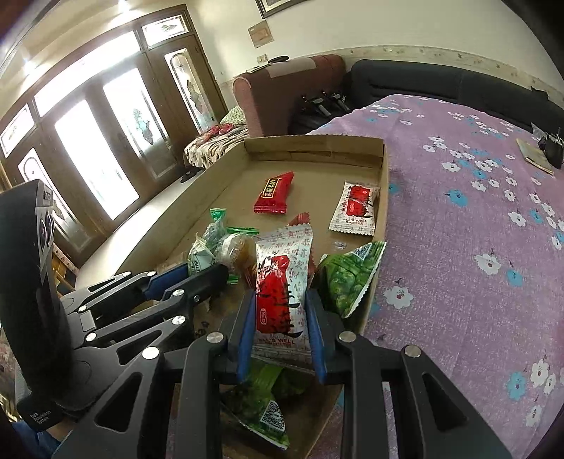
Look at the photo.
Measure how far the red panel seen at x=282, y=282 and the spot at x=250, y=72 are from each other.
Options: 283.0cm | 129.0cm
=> 129.0cm
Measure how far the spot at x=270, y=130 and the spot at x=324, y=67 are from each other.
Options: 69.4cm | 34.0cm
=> 69.4cm
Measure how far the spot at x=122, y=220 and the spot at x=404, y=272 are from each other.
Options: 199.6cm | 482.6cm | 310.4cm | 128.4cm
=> 310.4cm
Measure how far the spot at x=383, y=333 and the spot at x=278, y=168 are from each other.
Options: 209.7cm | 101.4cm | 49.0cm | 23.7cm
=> 23.7cm
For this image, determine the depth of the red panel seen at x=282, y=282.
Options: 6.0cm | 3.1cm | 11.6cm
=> 11.6cm
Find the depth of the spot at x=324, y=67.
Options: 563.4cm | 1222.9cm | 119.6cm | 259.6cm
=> 119.6cm
